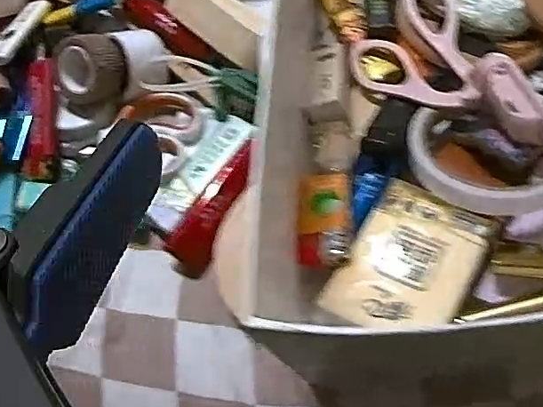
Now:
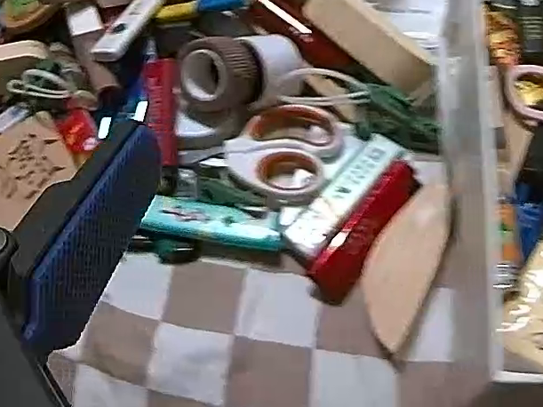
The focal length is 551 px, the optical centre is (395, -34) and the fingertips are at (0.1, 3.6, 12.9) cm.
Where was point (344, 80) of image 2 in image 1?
[202, 67]
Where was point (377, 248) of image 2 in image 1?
[228, 222]
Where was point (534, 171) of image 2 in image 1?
[379, 142]
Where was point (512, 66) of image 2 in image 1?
[358, 42]
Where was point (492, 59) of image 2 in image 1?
[340, 37]
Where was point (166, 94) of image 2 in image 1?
[47, 91]
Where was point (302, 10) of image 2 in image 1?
[165, 4]
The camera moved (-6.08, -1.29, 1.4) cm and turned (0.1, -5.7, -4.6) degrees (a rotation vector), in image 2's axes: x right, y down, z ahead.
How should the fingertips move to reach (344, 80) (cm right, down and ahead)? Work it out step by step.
Same point in image 1: (202, 67)
Lens distortion: too large to triangulate
Depth by eye ≈ 32.8 cm
Right of the camera = (x - centre x) * depth / focal length = (344 - 395) * 32.8 / 551 = -3.0 cm
Down from the camera = (y - centre y) * depth / focal length = (80 - (-34)) * 32.8 / 551 = 6.8 cm
Offset = (right, down, depth) - fingertips = (-3.0, 6.8, 32.8) - (0.1, 3.6, 12.9) = (-3.1, 3.2, 19.9) cm
Between the fingers? no
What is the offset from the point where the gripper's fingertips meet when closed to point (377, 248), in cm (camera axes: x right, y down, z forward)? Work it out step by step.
Same point in image 1: (228, 222)
Lens distortion: too large to triangulate
Depth by eye ≈ 23.8 cm
Right of the camera ≈ -0.9 cm
Down from the camera ≈ 13.4 cm
Offset = (right, down, depth) - fingertips = (-0.9, 13.4, 23.8) - (0.1, 3.6, 12.9) = (-1.0, 9.8, 10.9) cm
Between the fingers? no
